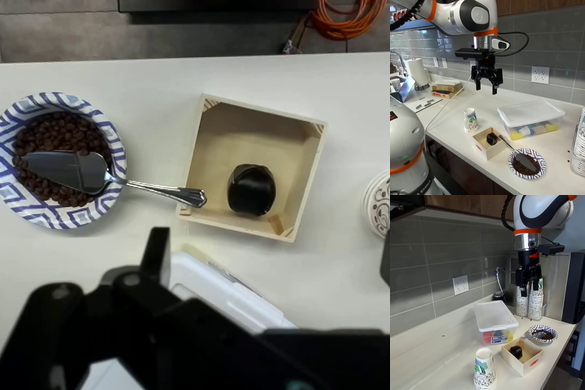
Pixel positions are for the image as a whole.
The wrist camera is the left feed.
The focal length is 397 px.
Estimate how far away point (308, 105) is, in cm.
45.4
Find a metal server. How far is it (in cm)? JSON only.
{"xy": [67, 169], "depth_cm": 44.9}
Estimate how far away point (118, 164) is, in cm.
43.5
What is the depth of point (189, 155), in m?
0.415
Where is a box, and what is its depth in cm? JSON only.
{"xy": [308, 181], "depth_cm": 41.4}
